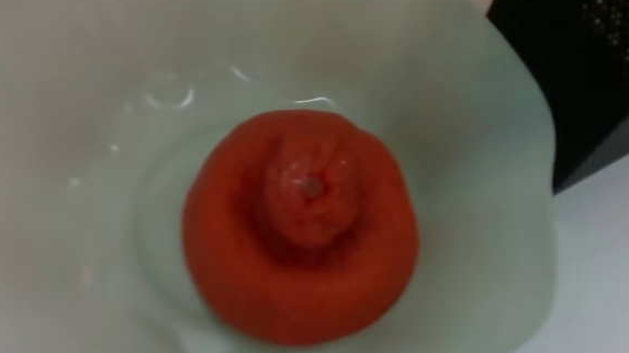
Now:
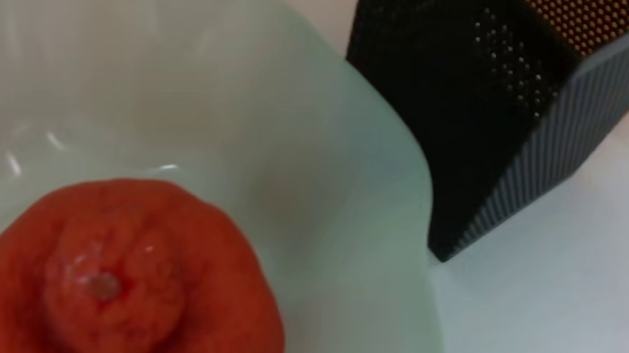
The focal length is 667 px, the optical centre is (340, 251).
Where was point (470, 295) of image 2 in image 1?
[564, 230]
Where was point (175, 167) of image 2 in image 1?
[325, 99]
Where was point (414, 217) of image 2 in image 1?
[538, 157]
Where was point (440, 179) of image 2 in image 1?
[556, 129]
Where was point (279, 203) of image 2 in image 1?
[416, 140]
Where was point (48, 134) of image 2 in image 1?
[234, 67]
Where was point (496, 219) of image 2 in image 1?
[594, 168]
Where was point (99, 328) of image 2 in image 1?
[304, 218]
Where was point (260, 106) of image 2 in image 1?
[410, 58]
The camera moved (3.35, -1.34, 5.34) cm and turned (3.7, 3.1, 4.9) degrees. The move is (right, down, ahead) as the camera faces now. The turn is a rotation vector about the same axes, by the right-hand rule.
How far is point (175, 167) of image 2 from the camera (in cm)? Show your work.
Same point in image 1: (325, 99)
Lens distortion: small
Corrected for the turn = (325, 99) rotated by (-3.7, -3.1, -4.9) degrees = (278, 147)
Parallax in x = 278 - 175 = 103 px
Pixels from centre = 278 - 340 = -62 px
Depth = (focal length × move right - pixels from centre × move ahead) / parallax = (667 × 3.35 - (-62) × 5.34) / 103 = (2234.45 - (-331.08)) / 103 = 2565.53 / 103 = 24.9 cm
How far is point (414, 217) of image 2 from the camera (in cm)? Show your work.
Same point in image 1: (538, 157)
Lens distortion: small
Corrected for the turn = (538, 157) rotated by (-3.7, -3.1, -4.9) degrees = (491, 187)
Parallax in x = 491 - 414 = 77 px
Pixels from centre = 491 - 340 = 151 px
Depth = (focal length × move right - pixels from centre × move ahead) / parallax = (667 × 3.35 - 151 × 5.34) / 77 = (2234.45 - 806.34) / 77 = 1428.11 / 77 = 18.5 cm
